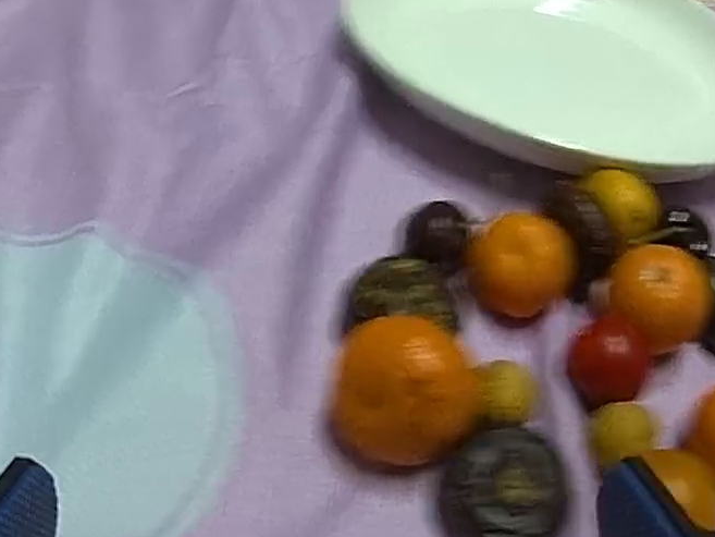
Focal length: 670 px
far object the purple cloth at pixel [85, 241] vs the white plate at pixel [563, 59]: white plate
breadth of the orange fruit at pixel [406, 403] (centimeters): 4.2
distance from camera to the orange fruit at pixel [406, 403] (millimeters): 181
